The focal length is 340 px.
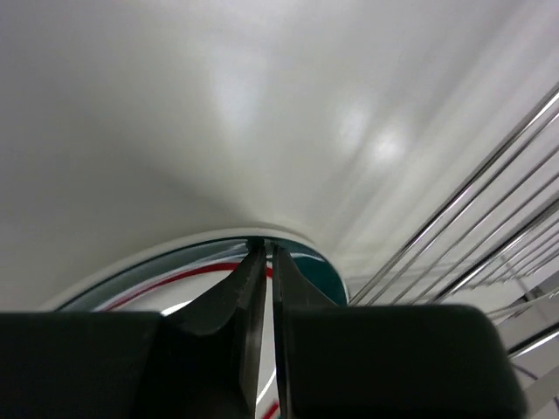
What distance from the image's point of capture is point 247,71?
87 mm

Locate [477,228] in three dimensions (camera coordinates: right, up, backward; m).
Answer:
(0.141, -0.013, -0.246)

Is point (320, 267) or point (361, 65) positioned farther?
point (320, 267)

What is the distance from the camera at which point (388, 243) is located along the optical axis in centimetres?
20.1

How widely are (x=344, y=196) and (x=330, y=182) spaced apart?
0.015 metres

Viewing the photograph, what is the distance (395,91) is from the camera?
11.4 centimetres

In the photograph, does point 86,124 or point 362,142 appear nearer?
point 86,124

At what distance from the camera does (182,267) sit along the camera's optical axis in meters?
0.133

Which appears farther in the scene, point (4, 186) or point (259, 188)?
point (259, 188)

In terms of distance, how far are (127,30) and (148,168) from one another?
3.7cm

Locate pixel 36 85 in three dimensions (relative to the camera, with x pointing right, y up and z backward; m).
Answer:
(-0.050, 0.025, -0.069)

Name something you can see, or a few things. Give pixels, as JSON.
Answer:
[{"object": "rack wires", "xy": [463, 229]}]

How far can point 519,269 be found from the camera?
411 millimetres

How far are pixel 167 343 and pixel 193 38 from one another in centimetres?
6.4

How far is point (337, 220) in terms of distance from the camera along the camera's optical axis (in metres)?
0.159

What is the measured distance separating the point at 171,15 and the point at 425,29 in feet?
0.243

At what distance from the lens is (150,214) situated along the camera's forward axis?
0.355ft

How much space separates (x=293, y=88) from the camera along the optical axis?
9.7 centimetres
